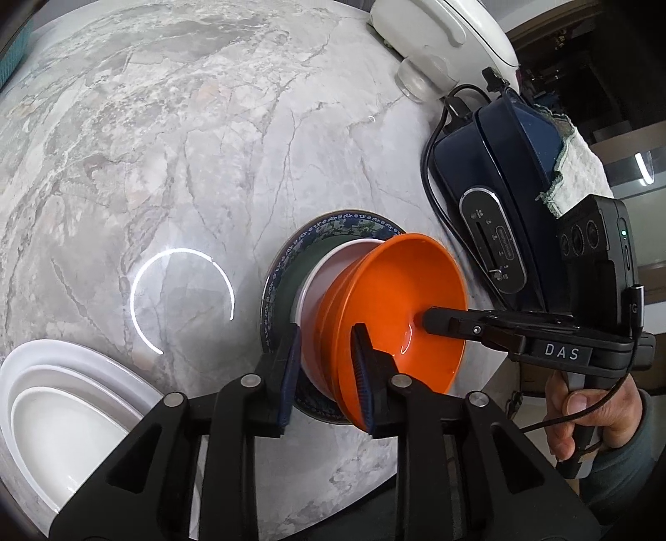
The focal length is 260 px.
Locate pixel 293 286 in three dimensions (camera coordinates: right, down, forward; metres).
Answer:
(-0.018, 0.011, 0.147)

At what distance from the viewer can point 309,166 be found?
0.739ft

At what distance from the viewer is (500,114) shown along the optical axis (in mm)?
193

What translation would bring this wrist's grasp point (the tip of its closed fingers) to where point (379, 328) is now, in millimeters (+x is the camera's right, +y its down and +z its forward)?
(35, 5, 30)

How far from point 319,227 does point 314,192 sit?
0.244ft

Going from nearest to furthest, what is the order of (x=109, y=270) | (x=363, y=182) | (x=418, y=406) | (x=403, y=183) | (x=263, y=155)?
(x=418, y=406) → (x=109, y=270) → (x=263, y=155) → (x=363, y=182) → (x=403, y=183)

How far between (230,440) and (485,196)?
0.317 meters

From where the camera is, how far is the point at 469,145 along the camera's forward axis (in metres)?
0.242

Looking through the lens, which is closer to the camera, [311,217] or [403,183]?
[311,217]

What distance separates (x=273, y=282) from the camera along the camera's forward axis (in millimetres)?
144

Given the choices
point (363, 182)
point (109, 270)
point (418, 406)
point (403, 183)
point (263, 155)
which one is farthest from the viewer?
point (403, 183)

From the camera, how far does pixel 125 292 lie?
14.0 centimetres

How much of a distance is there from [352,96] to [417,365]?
0.305 metres

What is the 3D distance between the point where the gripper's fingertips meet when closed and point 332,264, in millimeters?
39

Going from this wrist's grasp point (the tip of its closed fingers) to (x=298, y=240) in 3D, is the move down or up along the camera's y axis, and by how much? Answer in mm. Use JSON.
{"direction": "up", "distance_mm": 51}

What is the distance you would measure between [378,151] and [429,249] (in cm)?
17.8

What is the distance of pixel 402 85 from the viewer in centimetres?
32.5

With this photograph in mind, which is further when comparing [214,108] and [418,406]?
[214,108]

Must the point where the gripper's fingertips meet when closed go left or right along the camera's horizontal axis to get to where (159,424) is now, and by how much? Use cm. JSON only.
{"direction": "left", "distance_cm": 4.8}

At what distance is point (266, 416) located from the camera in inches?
2.56

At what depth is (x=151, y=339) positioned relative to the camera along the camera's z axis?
0.144m

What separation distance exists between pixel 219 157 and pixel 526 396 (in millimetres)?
3339

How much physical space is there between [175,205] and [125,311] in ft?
0.285

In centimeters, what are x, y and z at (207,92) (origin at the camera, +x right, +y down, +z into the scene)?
(-11.3, -16.7, 18.4)

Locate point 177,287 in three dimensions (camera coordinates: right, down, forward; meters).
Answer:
(-0.105, 0.015, 0.160)

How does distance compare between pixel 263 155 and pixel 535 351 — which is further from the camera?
pixel 263 155

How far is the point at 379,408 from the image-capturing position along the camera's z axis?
0.066 meters
